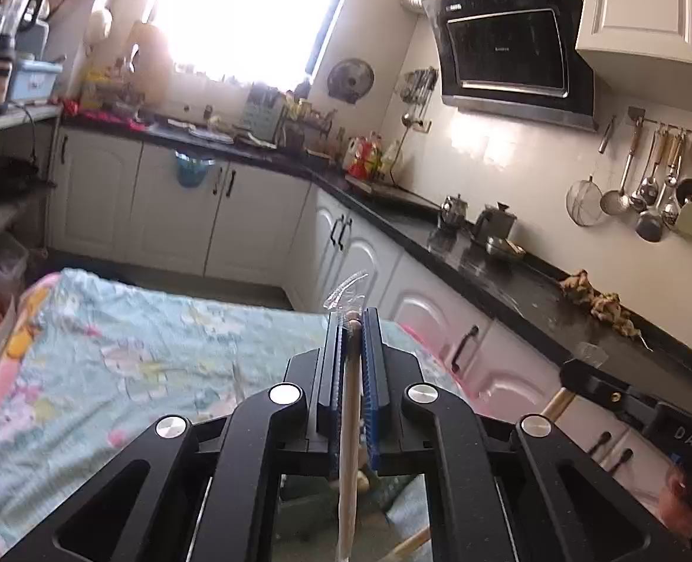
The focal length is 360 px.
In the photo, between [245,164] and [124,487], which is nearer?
[124,487]

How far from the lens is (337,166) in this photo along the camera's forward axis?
6.634ft

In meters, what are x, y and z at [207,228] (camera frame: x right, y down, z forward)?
(-0.651, -0.237, 1.618)

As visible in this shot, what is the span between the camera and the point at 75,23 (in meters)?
1.043

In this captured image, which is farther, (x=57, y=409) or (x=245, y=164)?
(x=245, y=164)

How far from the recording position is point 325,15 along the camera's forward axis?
1884mm

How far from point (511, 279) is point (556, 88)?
75.9cm

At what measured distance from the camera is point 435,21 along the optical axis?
54.59 inches

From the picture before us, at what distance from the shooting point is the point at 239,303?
1706mm

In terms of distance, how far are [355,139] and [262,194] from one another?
0.750 metres

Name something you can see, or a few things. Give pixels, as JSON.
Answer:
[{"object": "clear wrapper", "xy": [348, 453]}, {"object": "black counter", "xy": [495, 276]}]

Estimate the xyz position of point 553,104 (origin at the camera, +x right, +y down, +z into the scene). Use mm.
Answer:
(775, -629, 1069)

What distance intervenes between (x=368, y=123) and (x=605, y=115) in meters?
1.550

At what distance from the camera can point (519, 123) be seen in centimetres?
132.0

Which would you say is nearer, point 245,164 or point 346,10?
point 245,164

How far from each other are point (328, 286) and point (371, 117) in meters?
1.324

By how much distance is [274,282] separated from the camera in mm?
1911

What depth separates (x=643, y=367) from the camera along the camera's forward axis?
0.600 metres
